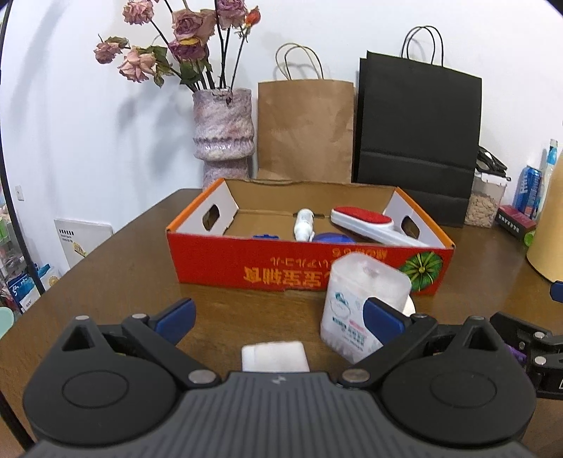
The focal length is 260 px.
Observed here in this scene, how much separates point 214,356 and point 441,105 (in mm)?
539

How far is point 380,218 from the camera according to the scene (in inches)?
14.81

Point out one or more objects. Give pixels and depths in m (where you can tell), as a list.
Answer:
- printed label (362, 303)
- red-and-white lint brush (366, 225): 0.366 m
- white bottle (304, 222): 0.401 m
- black paper bag (418, 140): 0.427 m
- brown paper bag (306, 130): 0.502 m
- red cardboard box (267, 262): 0.276 m

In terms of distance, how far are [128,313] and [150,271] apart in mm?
84

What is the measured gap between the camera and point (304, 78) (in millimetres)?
511

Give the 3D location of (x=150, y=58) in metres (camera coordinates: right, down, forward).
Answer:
(-0.237, -0.323, 0.356)

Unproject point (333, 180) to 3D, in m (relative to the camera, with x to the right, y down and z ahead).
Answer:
(0.109, -0.111, 0.521)

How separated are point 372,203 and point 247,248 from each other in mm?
296

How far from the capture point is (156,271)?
1.066 feet

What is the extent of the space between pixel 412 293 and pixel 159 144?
688 mm

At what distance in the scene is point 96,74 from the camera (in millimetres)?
558

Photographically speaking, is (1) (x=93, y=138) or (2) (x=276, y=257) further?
(1) (x=93, y=138)

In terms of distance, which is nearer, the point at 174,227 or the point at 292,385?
the point at 292,385

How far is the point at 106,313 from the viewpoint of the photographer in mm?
245

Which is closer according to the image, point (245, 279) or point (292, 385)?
point (292, 385)

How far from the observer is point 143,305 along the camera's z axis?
0.265 meters

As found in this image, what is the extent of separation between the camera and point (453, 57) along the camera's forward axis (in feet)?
1.333

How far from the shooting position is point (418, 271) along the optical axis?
10.51 inches
